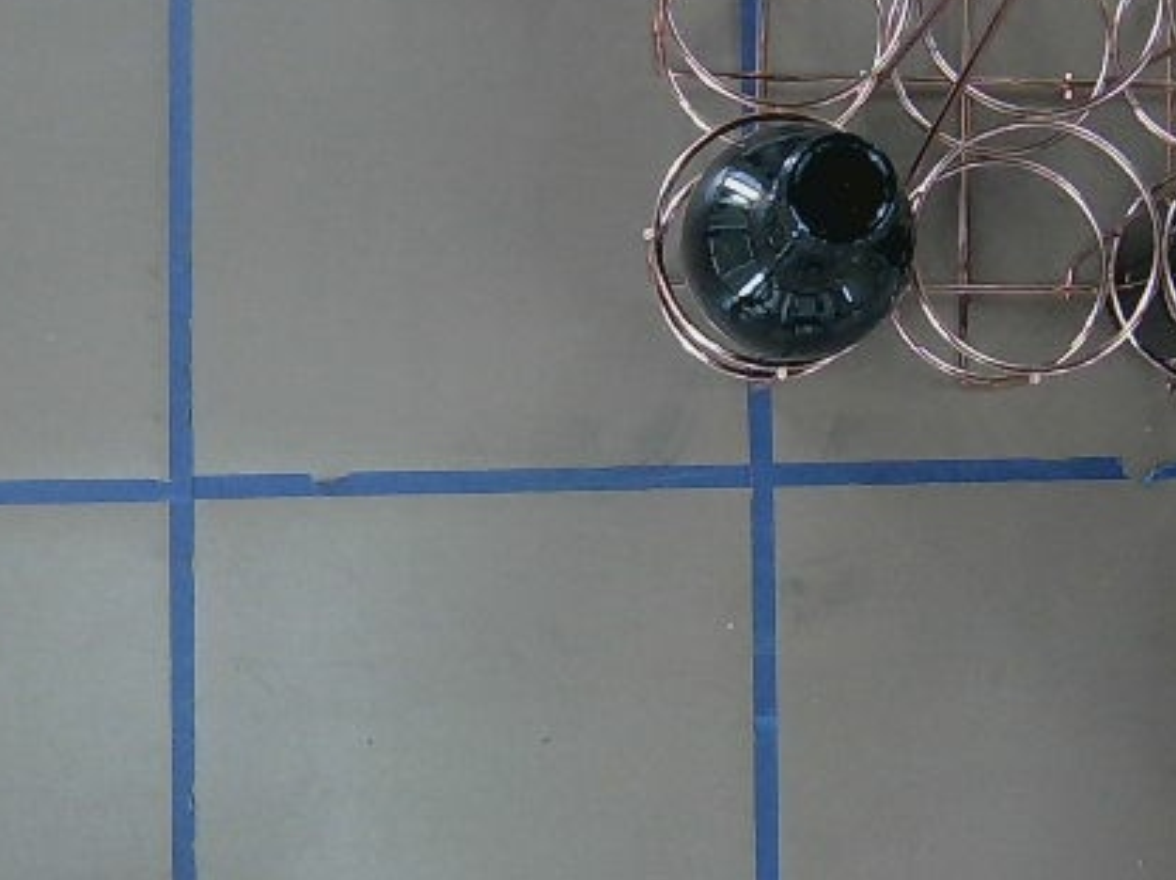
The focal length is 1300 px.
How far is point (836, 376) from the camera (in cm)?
55.2
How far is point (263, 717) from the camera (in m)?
0.547
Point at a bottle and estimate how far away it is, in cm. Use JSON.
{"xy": [833, 221], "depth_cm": 29.9}
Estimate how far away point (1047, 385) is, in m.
0.553
